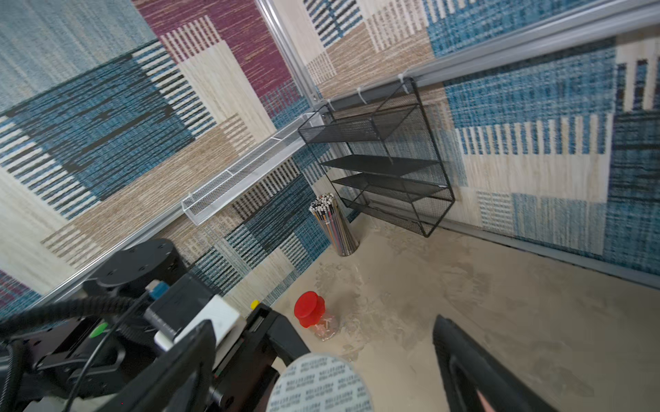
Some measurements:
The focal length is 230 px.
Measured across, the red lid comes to 7 centimetres.
